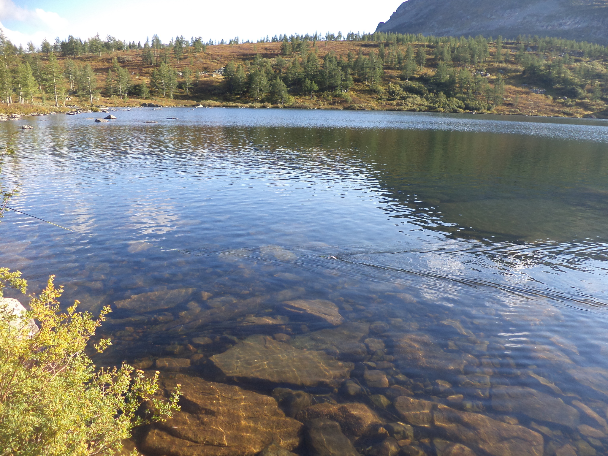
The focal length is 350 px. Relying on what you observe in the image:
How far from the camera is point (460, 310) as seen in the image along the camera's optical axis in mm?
13172

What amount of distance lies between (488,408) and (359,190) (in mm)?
22913

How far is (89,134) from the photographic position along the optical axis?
5784 cm

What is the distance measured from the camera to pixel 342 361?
10258 mm

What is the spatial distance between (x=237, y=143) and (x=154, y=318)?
46.0 m

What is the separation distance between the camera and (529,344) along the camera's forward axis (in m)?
11.3

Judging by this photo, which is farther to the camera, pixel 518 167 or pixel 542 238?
pixel 518 167

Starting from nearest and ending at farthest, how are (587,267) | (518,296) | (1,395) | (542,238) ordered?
(1,395) < (518,296) < (587,267) < (542,238)

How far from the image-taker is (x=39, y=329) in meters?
10.8

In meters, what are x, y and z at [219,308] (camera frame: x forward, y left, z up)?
(12.72, 3.04, -2.92)

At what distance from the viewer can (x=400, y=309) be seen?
514 inches

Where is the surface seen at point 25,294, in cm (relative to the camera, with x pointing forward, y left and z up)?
(1238, 978, -233)

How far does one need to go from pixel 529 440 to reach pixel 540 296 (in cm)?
796

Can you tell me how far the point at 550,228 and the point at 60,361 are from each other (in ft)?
83.0

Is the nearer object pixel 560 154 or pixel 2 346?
pixel 2 346

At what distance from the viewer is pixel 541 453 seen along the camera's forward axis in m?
7.63

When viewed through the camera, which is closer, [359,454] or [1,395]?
[1,395]

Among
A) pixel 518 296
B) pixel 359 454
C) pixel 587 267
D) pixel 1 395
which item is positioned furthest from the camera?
pixel 587 267

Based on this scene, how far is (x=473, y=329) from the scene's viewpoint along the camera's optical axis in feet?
39.3

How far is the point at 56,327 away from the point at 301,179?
28.2 meters

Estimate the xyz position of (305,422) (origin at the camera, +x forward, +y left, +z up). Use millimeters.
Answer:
(8195, -31, -4537)

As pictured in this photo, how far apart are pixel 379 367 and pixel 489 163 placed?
4180 centimetres

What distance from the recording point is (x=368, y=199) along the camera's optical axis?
27828mm
